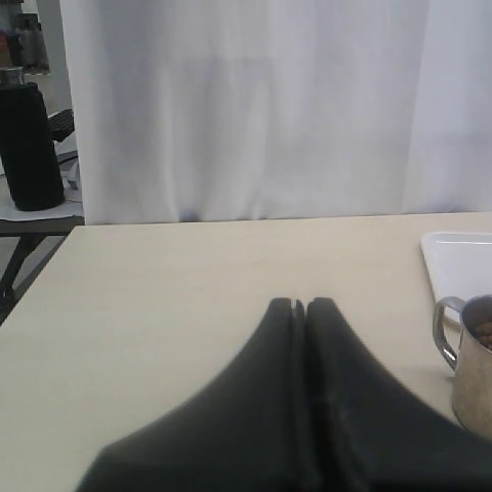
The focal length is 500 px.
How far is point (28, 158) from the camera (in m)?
0.717
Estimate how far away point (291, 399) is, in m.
0.075
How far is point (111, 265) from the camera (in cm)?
58.8
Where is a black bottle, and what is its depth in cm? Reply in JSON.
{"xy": [24, 144], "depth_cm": 70.8}
